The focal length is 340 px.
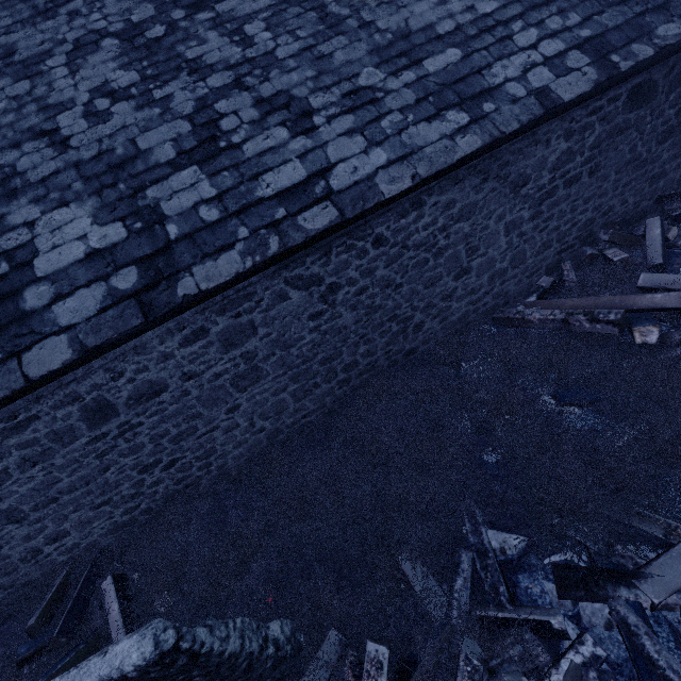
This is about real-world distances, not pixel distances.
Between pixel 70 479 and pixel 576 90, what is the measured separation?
7.84m

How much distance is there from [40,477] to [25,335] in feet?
5.77

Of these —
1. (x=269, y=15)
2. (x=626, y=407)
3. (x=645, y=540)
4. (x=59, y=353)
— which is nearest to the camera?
(x=645, y=540)

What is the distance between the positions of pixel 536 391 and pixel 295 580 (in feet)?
12.0

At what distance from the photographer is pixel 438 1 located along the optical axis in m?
4.61

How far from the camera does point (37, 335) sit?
3.40 meters

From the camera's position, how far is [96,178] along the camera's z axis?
386cm

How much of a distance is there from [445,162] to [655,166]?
4.47m

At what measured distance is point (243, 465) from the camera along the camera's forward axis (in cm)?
506

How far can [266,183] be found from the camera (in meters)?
3.88

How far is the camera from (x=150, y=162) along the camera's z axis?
3.92 metres

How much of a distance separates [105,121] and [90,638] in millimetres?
5812

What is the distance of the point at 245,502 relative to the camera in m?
4.63

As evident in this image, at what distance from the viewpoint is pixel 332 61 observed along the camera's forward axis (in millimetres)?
4328

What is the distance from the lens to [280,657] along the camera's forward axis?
2836 millimetres

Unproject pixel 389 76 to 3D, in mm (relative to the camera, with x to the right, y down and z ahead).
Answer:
(623, -3331, 4289)

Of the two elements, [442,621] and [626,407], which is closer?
[442,621]

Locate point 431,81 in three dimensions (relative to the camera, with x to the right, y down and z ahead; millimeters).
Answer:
(1144, -3258, 4281)

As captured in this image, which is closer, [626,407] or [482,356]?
[626,407]

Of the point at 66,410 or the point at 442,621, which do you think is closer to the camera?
the point at 442,621

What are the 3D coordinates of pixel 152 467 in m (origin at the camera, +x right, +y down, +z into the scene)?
(-2.47, 1.67, 4.48)

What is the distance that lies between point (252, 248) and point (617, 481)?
4.26 meters

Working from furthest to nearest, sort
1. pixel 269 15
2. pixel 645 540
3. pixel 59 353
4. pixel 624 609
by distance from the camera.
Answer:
pixel 269 15
pixel 59 353
pixel 645 540
pixel 624 609
